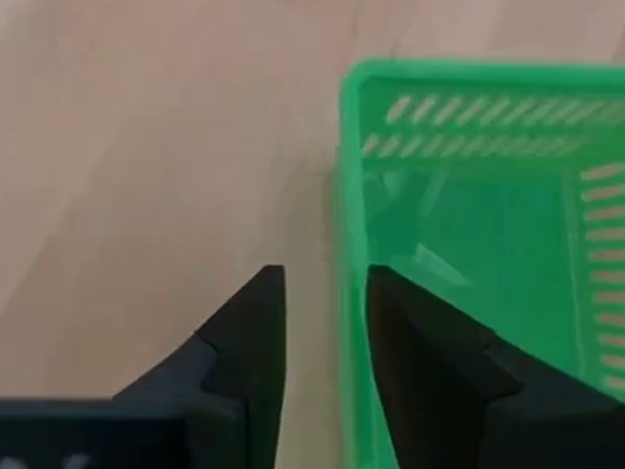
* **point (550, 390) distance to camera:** 6.5 cm
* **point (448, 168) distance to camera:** 18.4 cm
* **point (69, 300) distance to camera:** 15.4 cm
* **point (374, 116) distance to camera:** 13.8 cm
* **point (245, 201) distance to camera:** 16.9 cm
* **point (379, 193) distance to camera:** 17.8 cm
